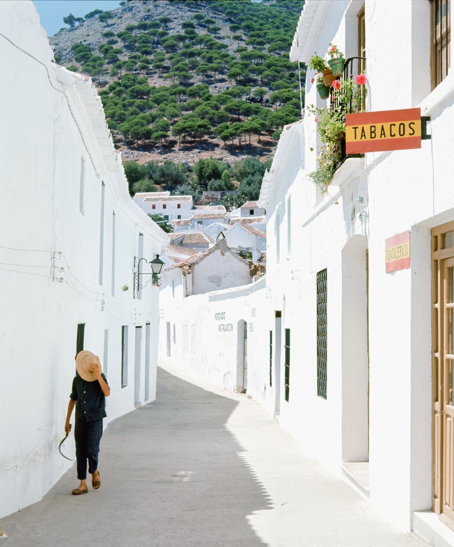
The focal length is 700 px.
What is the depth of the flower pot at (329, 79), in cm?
846.9
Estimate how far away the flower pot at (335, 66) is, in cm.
812.5
